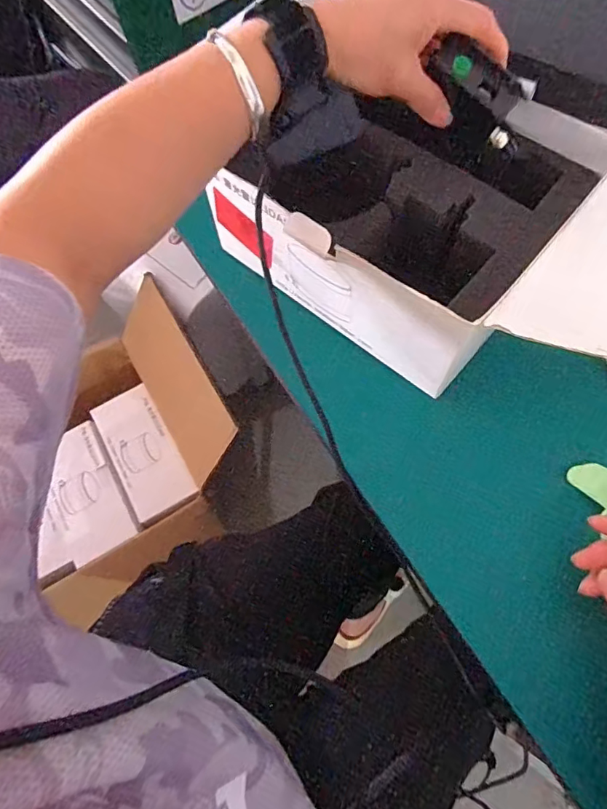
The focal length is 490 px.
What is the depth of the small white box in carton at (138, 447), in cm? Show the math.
Edges: (113, 398), (173, 510)
Physical span ≈ 25.3 cm
Apparent span = sqrt((173 - 113)^2 + (510 - 398)^2) = 127 px
Distance from the camera = focal length * physical span / apparent span = 490 * 25.3 / 127 = 97.6 cm
